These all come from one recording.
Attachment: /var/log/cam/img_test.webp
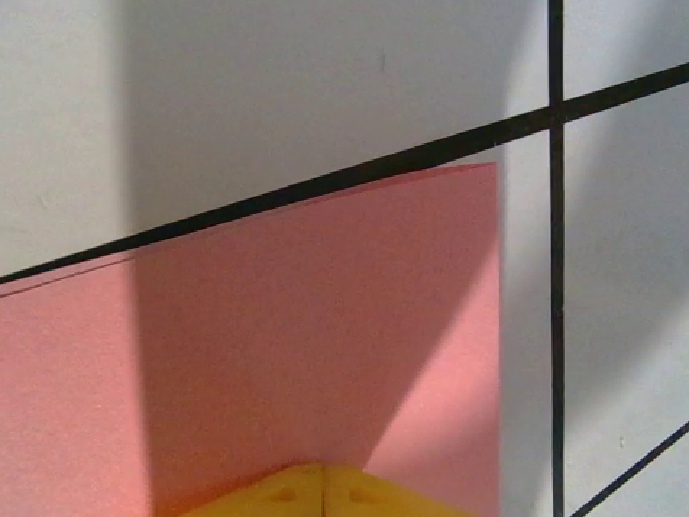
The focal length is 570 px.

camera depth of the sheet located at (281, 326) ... 7.9 cm
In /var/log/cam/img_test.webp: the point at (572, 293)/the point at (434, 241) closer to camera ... The point at (434, 241)
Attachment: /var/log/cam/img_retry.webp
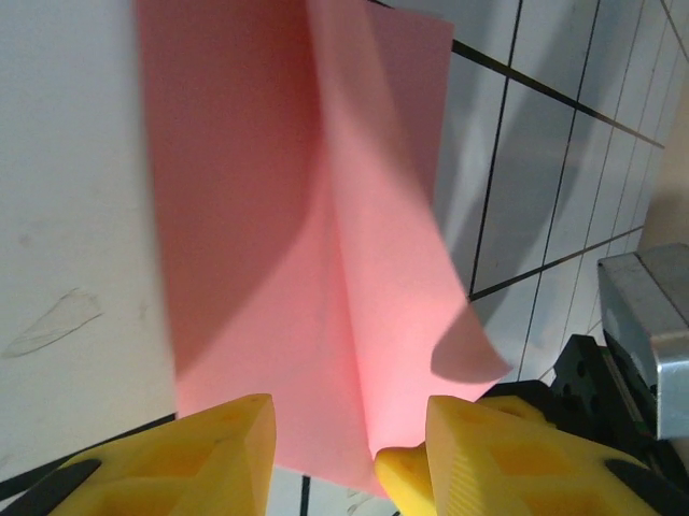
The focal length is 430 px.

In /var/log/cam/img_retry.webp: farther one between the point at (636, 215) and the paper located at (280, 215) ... The point at (636, 215)
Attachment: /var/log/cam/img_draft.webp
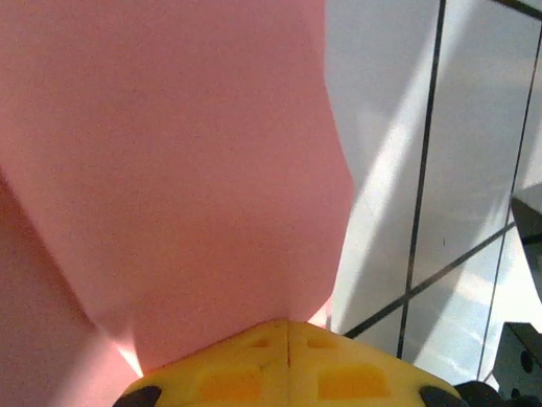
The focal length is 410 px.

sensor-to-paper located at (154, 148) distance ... 6.4 cm
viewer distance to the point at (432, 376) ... 6.9 cm
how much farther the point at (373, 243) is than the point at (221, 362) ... 4.4 cm
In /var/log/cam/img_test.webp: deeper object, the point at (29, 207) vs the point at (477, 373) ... The point at (477, 373)
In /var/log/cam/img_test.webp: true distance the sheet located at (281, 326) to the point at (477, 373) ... 4.3 cm
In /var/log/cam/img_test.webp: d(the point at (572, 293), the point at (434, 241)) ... 4.5 cm
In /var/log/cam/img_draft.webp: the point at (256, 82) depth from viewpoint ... 7.5 cm
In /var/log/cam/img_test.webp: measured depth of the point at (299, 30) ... 7.4 cm
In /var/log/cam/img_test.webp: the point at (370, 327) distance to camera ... 8.8 cm
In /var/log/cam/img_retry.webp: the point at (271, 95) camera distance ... 9.6 cm
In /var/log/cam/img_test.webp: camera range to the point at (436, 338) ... 9.7 cm
